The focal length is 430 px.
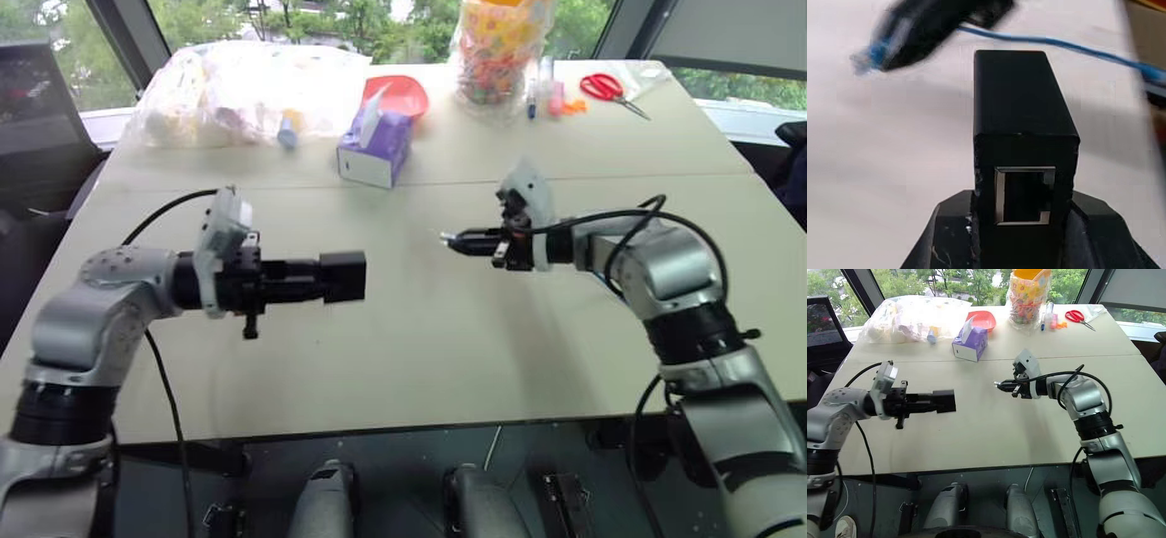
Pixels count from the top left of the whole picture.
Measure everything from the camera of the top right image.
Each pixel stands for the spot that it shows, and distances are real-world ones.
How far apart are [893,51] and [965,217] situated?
0.173 meters

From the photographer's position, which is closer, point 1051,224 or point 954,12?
point 1051,224

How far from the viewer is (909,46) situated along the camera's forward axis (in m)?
0.238

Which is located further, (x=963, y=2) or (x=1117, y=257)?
(x=963, y=2)

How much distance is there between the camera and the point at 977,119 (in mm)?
86

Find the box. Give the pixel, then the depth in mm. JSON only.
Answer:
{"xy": [1020, 169], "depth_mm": 82}

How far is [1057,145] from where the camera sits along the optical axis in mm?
81

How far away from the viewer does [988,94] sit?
96 millimetres

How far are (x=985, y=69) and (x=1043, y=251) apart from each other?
0.046 meters

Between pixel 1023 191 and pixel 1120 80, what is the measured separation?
14.42 inches

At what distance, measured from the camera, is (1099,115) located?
364 millimetres

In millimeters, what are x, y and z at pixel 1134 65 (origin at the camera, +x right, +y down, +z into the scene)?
(153, -71, 454)

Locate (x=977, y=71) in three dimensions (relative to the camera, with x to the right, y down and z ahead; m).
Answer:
(-0.002, -0.016, 0.108)

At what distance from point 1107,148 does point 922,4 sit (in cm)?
17.7

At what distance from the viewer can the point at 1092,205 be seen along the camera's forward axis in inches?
3.34

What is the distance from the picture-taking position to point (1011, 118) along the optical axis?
8.6 centimetres

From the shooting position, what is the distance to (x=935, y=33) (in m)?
0.240
